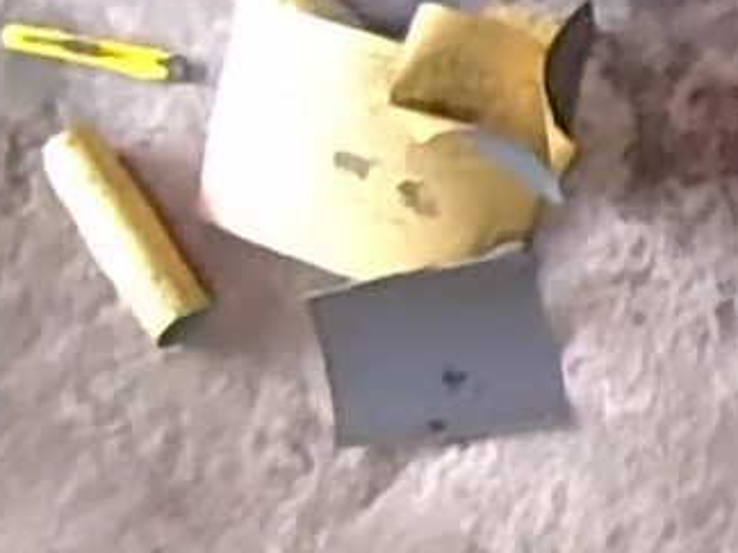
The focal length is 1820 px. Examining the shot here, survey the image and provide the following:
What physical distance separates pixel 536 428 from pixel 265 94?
28.4 centimetres

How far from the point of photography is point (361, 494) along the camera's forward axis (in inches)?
47.03

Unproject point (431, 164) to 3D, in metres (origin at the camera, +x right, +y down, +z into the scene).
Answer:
(0.041, -0.073, 1.186)

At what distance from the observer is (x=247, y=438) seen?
4.010ft

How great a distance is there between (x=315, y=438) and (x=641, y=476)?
220 mm

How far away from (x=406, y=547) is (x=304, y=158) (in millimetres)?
263

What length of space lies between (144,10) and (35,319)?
0.744ft

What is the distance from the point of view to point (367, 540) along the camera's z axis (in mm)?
1181

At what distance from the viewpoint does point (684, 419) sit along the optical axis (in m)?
1.157

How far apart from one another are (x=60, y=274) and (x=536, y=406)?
0.335 m

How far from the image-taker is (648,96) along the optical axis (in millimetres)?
1212

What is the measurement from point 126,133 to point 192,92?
5.3 cm

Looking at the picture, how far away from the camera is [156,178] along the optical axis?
125.4 cm

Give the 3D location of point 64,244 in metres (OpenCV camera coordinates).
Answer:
(-0.204, -0.022, 1.254)

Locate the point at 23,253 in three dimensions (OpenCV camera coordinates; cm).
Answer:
(-23.3, -1.6, 126.4)

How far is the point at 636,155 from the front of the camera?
3.954 ft

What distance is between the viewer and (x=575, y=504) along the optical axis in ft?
3.782

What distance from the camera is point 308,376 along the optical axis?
48.21 inches
